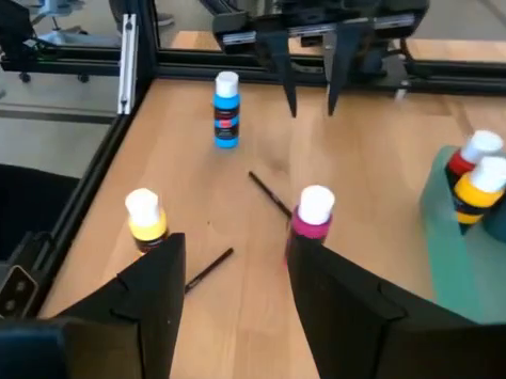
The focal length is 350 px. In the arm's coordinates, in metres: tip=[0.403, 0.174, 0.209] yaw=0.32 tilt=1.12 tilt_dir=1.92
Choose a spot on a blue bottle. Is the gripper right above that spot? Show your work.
Blue bottle: pixel (226, 107)
Going straight down, the gripper lands: below the image
Gap right in the image ≈ 0.000 m
Gap up in the image ≈ 0.306 m
Image right, in the arm's axes = (cos(yaw), sin(yaw)) = (cos(0.32), sin(0.32)) = (0.949, 0.315)
Image up, in the arm's axes = (-sin(yaw), cos(yaw)) = (-0.315, 0.949)
Move = gap right × image right + gap up × image up = 0.000 × (0.949, 0.315) + 0.306 × (-0.315, 0.949) = (-0.096, 0.290) m
Target = tip + move = (0.403, 0.174) + (-0.096, 0.290) = (0.307, 0.464) m
Length of the move = √((-0.096)² + 0.290²) = 0.305 m
Lined up (within 0.02 m)? 0.305 ≥ 0.02, so no
